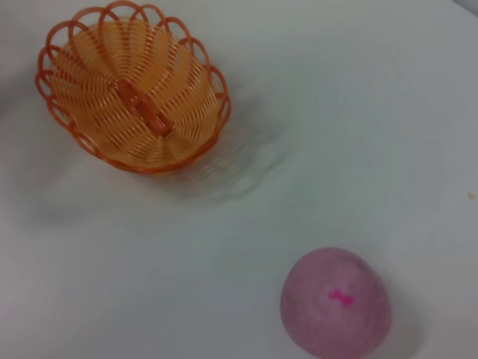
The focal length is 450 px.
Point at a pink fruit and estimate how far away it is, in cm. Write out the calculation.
Position in the image: (336, 310)
Opposite edges: (281, 303), (389, 303)
Span in pixels = 389 - 281 = 108 px
Actual span: about 6.4 cm
Distance = focal length * actual span / span in pixels = 450 * 6.4 / 108 = 26.7 cm
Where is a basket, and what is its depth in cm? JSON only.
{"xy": [145, 106], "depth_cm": 38.3}
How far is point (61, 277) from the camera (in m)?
0.327
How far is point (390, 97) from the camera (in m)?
0.378
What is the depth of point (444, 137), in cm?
35.5
